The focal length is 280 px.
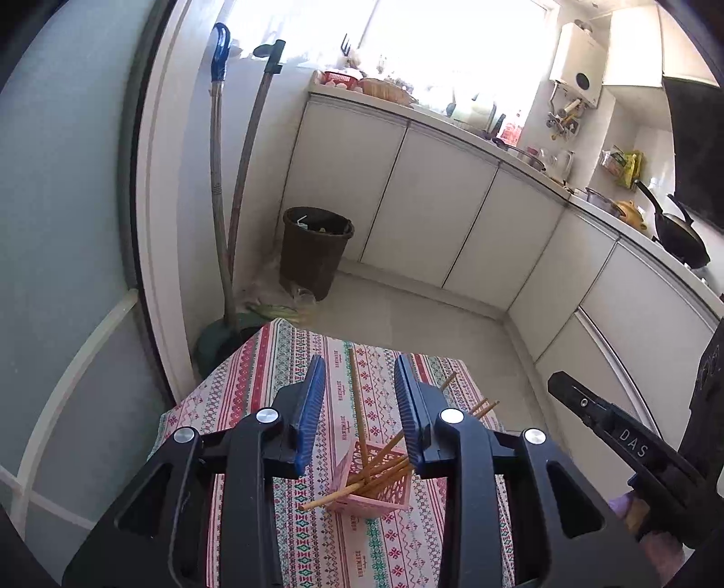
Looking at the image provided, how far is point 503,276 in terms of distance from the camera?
121.9 cm

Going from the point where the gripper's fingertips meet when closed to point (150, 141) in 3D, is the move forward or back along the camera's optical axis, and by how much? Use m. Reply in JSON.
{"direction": "forward", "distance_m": 0.040}

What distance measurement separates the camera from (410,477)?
262 millimetres

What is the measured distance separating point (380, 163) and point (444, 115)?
2.409 ft

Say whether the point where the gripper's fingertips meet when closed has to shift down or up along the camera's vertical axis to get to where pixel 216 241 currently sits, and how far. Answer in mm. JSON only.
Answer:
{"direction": "up", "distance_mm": 132}

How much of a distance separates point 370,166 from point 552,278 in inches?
36.02

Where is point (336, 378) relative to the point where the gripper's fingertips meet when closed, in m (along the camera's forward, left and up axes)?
(0.338, 0.044, -0.110)

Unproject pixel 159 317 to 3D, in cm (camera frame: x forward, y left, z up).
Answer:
(28.5, 25.7, -2.8)

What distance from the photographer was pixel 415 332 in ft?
3.644

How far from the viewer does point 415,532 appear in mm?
274

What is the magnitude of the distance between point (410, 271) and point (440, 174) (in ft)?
1.494

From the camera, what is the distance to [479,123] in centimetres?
119.0

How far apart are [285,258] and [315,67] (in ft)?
2.501

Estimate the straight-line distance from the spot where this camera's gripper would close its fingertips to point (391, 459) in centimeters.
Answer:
22.7

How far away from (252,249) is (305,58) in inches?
27.93

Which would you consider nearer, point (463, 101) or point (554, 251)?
point (554, 251)

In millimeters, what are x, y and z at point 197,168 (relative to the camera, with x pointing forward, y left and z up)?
(414, 307, 236)

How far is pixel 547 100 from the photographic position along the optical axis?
1.104 metres

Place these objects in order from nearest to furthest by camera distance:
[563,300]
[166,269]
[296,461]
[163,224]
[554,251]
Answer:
[296,461] → [163,224] → [166,269] → [563,300] → [554,251]

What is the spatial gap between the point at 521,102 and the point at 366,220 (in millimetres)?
1291

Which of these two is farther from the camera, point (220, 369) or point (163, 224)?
point (220, 369)

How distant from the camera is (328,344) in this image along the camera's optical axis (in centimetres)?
53.3

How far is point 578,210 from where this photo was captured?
898 mm

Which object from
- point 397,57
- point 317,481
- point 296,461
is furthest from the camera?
point 397,57

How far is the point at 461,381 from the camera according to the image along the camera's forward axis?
1.811ft

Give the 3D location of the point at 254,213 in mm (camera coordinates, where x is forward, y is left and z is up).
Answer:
(847, 355, 270)

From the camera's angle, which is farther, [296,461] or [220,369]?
[220,369]
